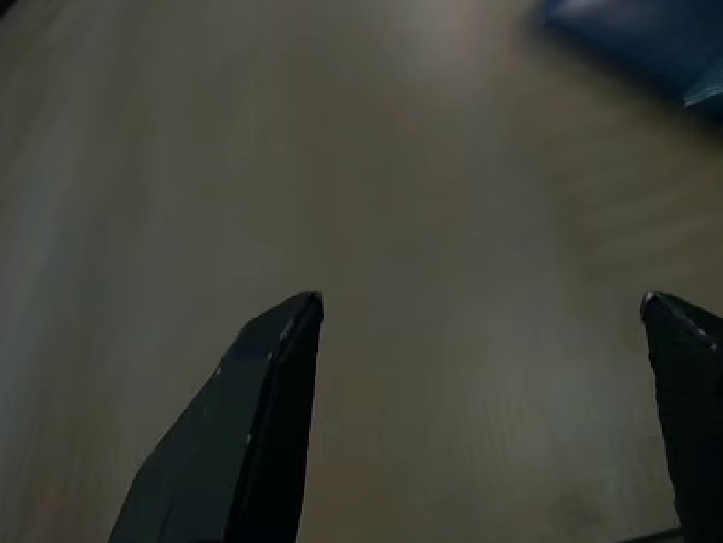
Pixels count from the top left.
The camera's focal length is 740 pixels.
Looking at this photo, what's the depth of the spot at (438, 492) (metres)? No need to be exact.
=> I'd say 0.21 metres.
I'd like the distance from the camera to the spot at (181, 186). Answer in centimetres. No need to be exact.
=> Depth: 33 centimetres.
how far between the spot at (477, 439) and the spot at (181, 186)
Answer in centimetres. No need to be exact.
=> Best guess: 19 centimetres.
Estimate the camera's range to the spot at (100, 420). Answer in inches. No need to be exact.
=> Its depth is about 11 inches.
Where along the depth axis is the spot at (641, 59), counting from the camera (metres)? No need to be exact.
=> About 0.25 metres.
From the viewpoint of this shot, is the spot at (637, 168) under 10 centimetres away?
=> No.
